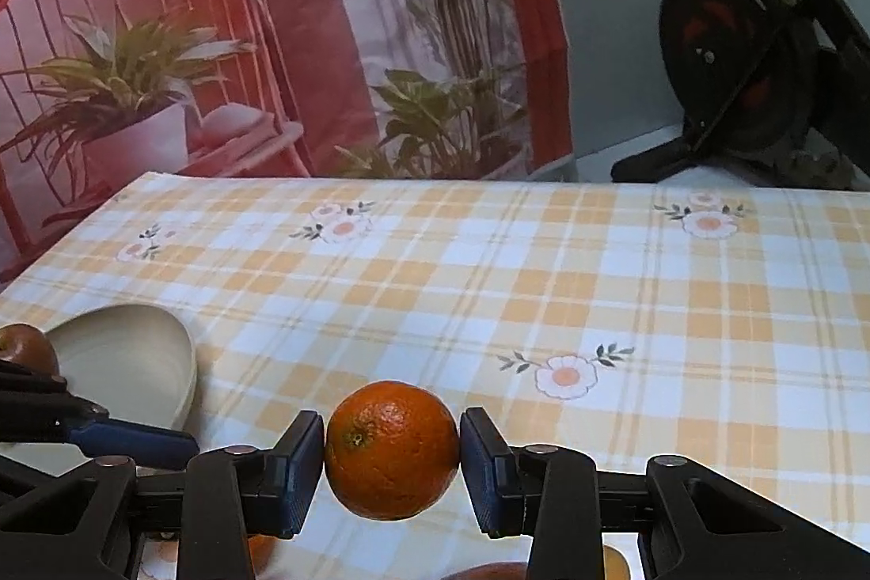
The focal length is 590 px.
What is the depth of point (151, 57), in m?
0.658
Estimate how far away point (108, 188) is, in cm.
70.4
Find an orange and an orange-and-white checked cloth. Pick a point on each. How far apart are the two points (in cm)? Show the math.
Orange: at (389, 458), depth ≈ 13.2 cm
Orange-and-white checked cloth: at (852, 358), depth ≈ 23.4 cm
Gap across the image ≈ 23.7 cm
Depth gap = 23.4 − 13.2 = 10.2 cm
Total distance = √(gap across the image² + depth gap²) = √(23.7² + 10.2²) = 25.8 cm
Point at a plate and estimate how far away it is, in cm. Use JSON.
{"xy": [126, 358], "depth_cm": 37.1}
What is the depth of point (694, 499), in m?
0.080
